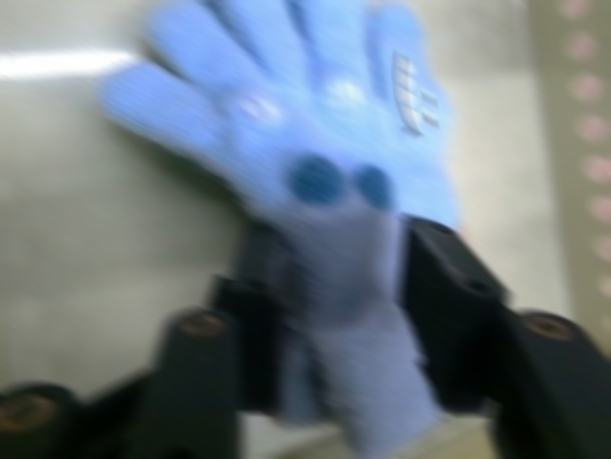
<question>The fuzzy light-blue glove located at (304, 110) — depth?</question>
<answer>10.4 centimetres</answer>
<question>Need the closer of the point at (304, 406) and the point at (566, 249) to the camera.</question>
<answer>the point at (304, 406)</answer>
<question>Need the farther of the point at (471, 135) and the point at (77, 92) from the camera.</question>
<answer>the point at (471, 135)</answer>
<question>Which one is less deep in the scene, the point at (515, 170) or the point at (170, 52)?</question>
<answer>the point at (170, 52)</answer>
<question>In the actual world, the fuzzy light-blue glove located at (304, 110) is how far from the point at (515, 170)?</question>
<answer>11.1 centimetres</answer>
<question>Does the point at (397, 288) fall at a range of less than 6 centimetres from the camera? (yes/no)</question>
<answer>no</answer>
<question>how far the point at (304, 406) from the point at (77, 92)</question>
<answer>9.9 centimetres</answer>
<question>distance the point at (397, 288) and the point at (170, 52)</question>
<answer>7.5 centimetres</answer>
